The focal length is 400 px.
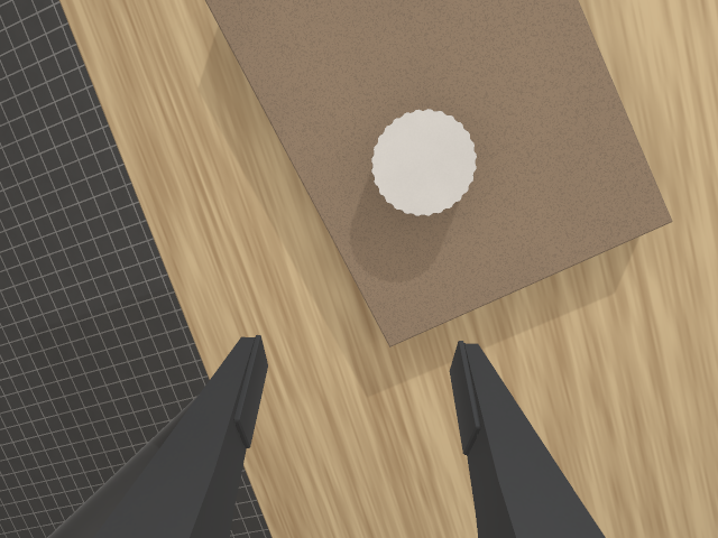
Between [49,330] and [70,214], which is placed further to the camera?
[49,330]

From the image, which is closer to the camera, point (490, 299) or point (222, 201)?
point (490, 299)

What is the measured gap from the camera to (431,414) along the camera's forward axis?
10.11 inches

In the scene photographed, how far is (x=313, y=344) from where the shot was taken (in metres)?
0.259

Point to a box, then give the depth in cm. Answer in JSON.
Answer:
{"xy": [516, 114], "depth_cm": 19.6}

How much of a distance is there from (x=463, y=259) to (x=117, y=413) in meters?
1.329

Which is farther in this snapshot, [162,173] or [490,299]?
[162,173]

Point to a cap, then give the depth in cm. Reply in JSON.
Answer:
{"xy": [424, 161], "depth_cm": 18.8}

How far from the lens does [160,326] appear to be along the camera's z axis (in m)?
1.122

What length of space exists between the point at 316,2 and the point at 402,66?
2.08 inches

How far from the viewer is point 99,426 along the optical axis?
3.994ft

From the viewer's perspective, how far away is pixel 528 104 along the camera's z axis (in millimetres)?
195

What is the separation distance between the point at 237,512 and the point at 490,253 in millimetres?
1318

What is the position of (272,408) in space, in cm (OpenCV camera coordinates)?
(-5.9, 9.5, 27.2)

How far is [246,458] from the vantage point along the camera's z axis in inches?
11.13

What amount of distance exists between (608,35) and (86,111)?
1202mm

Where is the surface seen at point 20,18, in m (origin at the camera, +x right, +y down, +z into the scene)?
(-0.848, -0.629, 1.007)

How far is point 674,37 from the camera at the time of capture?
0.200m

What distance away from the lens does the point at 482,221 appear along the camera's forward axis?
0.208 m
